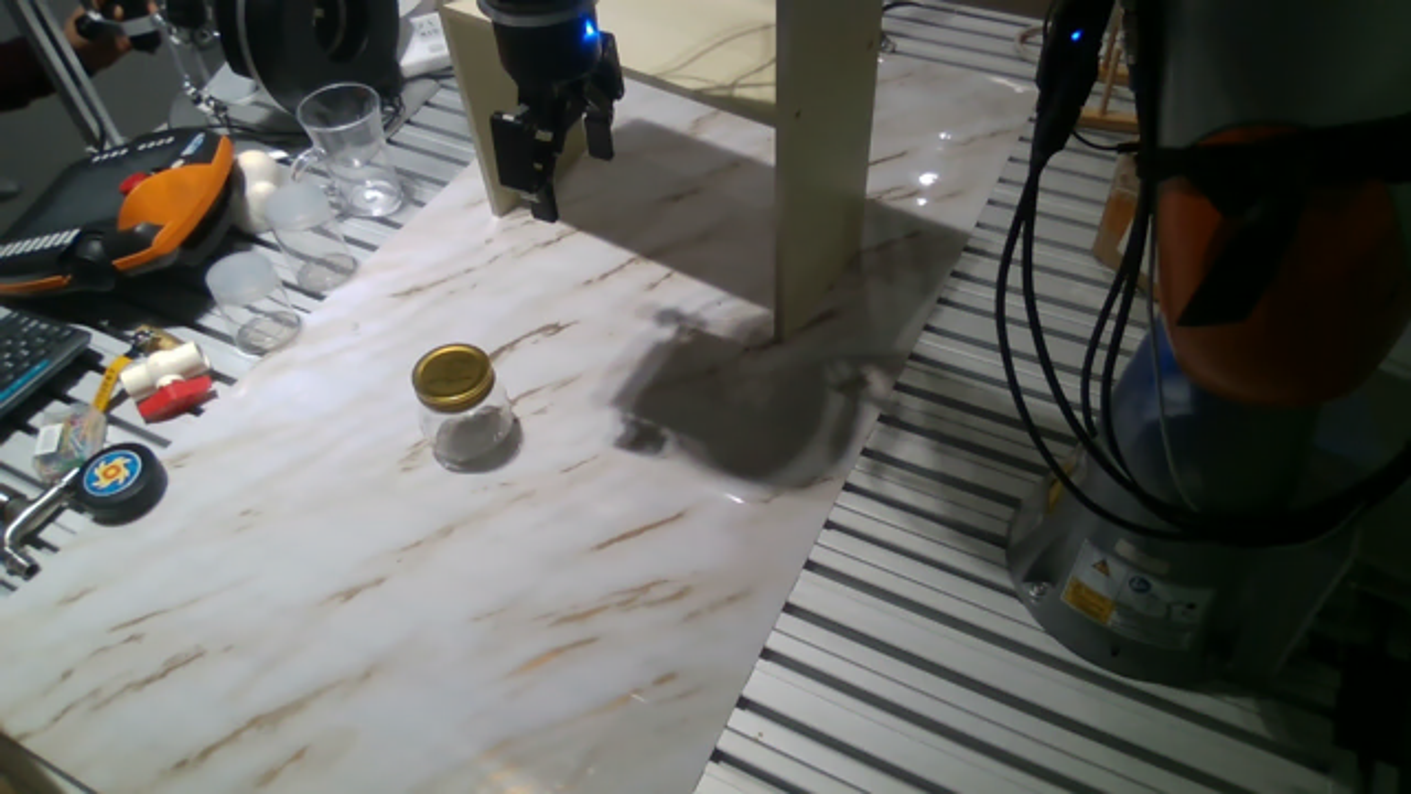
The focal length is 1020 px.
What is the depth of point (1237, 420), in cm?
52.9
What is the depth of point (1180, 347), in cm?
52.8
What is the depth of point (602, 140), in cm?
85.1
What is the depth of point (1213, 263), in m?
0.496
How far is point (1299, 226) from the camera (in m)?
0.470
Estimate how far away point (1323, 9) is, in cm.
43.9
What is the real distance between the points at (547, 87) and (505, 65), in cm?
3.3
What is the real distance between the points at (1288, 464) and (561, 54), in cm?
55.8
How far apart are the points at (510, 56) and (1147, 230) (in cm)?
44.5
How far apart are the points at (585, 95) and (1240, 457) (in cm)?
52.9
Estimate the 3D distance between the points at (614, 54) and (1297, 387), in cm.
54.8
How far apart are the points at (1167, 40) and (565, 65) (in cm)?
40.3
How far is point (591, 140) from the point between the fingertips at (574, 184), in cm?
4.5
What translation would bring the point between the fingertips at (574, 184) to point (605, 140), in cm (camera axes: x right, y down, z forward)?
2.5, -3.9, 0.8
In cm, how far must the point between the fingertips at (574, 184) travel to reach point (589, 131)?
4.9
